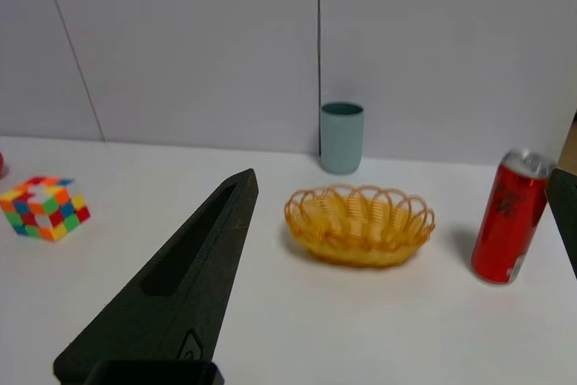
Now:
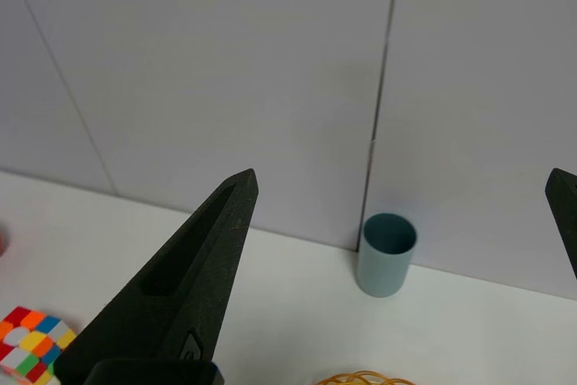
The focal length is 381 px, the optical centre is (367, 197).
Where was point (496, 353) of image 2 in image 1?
[442, 195]
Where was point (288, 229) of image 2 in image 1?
[260, 143]
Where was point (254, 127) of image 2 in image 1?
[226, 40]
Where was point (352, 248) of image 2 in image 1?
[315, 152]
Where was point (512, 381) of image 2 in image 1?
[457, 207]
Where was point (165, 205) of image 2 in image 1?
[151, 142]
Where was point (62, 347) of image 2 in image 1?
[75, 205]
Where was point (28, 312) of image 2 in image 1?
[43, 179]
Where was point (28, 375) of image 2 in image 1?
[51, 216]
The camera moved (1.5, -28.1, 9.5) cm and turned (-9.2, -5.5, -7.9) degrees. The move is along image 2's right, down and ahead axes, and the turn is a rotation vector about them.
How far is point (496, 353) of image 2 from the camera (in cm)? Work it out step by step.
Match in image 1: (442, 195)
Lens distortion: small
With the camera's turn undone = (442, 195) rotated by (9.2, 5.5, 7.9) degrees = (486, 146)
Disparity in y = 146 - 353 = -207 px
Pixels from centre = 146 - 197 = -51 px
Depth = (focal length * move down - pixels from centre * move ahead) / disparity = (381 * (-28.1) - (-51) * 9.5) / (-207) = (-10706.1 - (-484.5)) / (-207) = -10221.6 / (-207) = 49.4 cm
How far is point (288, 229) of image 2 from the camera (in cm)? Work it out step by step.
Match in image 1: (260, 143)
Lens distortion: small
With the camera's turn undone = (260, 143) rotated by (9.2, 5.5, 7.9) degrees = (308, 68)
Disparity in y = 68 - 229 = -161 px
Pixels from centre = 68 - 197 = -129 px
Depth = (focal length * move down - pixels from centre * move ahead) / disparity = (381 * (-28.1) - (-129) * 9.5) / (-161) = (-10706.1 - (-1225.5)) / (-161) = -9480.6 / (-161) = 58.9 cm
